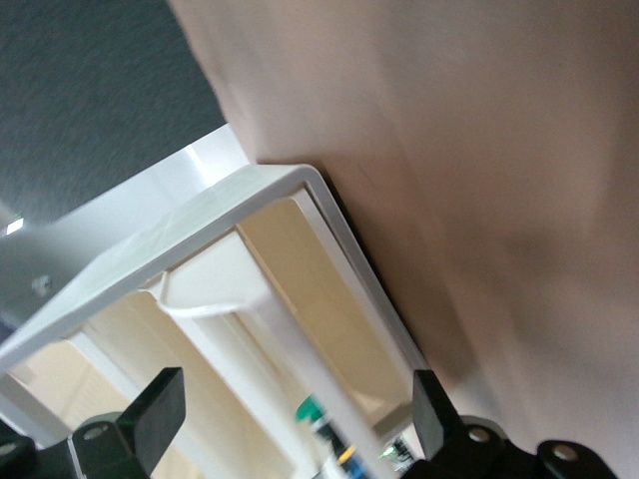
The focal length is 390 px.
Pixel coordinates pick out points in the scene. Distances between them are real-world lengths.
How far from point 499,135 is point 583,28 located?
0.039 m

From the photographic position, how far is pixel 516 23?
9.0cm

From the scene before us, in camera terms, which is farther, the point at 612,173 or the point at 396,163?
the point at 396,163

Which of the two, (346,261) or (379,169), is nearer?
(379,169)

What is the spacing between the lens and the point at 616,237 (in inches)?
3.89

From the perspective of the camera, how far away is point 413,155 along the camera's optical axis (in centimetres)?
16.9

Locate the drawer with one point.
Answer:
(300, 299)

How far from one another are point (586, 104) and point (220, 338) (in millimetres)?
304

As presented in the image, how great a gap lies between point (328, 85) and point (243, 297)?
127 millimetres

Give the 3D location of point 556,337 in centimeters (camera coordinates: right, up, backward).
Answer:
(9.1, -3.7, -14.9)

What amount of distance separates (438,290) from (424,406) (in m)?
0.113

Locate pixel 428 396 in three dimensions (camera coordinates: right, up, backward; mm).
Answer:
(35, -51, -128)

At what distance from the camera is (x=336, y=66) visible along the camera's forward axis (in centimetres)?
18.7

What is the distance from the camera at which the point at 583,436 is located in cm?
17.6

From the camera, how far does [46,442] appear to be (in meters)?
0.313

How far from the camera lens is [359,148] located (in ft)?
0.719

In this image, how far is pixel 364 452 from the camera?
0.897 ft

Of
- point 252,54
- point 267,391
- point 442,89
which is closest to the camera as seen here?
point 442,89
